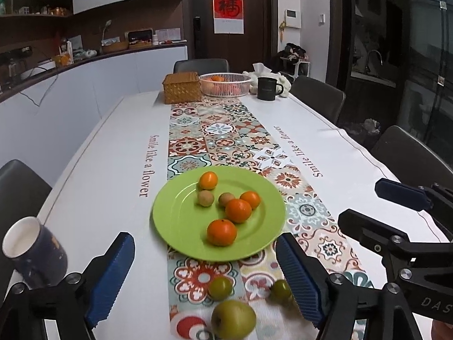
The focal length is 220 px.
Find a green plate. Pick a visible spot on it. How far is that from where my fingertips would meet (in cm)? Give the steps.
Where the fingertips would meet: at (204, 234), depth: about 13.1 cm
Green plate: at (181, 222), depth: about 33.8 cm
Ahead = object depth - fingertip depth = 33.8 - 13.1 = 20.7 cm
Right of the fingertips: about -3.7 cm
Down from the fingertips: about 3.6 cm
Total distance = sqrt(ahead^2 + right^2 + down^2) = sqrt(20.7^2 + (-3.7)^2 + 3.6^2) = 21.3 cm
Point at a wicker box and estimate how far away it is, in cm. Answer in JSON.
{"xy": [181, 87], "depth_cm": 82.9}
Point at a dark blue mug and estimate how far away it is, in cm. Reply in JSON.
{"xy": [35, 252], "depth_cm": 20.3}
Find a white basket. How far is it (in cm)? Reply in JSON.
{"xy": [235, 84], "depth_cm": 86.6}
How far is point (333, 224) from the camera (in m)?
0.319
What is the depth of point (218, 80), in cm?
94.9
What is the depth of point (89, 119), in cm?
154.9
